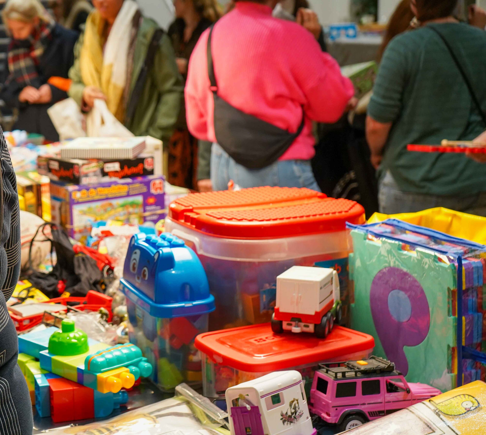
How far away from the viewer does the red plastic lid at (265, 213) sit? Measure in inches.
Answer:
Approx. 76.5 in
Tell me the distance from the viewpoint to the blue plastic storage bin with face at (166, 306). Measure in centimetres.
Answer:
Approx. 178.8 cm
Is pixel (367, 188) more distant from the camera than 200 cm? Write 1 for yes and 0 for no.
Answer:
1
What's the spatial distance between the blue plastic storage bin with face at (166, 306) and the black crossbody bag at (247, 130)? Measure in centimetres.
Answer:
Approx. 124.6 cm
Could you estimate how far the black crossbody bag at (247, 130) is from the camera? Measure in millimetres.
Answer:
Approx. 2938 mm
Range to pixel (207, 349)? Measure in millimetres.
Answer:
Approx. 1736 mm
